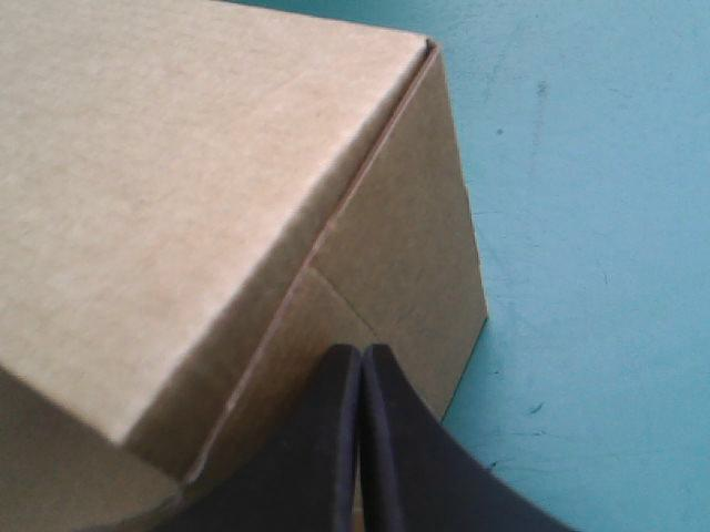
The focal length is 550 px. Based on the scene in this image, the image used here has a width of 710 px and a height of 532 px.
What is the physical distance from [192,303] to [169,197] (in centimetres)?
2.4

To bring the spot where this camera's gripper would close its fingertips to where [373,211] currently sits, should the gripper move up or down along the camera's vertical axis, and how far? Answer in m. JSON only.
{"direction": "up", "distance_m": 0.038}

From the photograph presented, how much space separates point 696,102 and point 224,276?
1.000ft

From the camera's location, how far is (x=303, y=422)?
8.6 centimetres

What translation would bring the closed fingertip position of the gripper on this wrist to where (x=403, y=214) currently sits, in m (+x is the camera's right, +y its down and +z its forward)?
(0.011, -0.038, 0.011)

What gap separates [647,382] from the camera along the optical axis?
245 mm

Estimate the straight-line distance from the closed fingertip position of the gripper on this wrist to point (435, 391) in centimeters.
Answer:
11.3

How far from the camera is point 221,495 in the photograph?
6.6 cm

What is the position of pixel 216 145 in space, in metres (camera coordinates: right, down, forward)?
(-0.027, -0.018, 0.107)

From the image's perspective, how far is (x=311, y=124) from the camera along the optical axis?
107 millimetres

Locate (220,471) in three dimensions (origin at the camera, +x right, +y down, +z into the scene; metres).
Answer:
(-0.023, 0.040, 0.096)

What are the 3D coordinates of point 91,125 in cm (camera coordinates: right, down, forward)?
(-5.5, -2.4, 11.6)

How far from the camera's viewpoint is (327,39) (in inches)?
4.79

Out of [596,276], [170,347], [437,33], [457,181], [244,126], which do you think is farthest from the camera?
[437,33]

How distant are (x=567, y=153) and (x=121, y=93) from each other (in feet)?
0.82

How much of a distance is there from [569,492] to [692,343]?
0.09m

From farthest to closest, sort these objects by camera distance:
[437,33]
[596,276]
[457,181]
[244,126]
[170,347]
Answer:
[437,33]
[596,276]
[457,181]
[244,126]
[170,347]

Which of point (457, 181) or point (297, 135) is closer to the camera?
point (297, 135)

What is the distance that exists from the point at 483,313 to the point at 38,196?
201mm

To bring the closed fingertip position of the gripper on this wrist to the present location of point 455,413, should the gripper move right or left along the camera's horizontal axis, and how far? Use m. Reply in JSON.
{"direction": "right", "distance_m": 0.046}

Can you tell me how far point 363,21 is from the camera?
1.283 feet

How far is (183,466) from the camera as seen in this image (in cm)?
8.7

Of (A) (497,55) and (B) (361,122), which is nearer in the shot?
(B) (361,122)

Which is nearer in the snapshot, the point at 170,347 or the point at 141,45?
the point at 170,347

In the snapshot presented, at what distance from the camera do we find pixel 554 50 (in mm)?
338

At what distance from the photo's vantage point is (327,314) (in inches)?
4.47

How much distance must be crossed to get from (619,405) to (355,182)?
0.20 meters
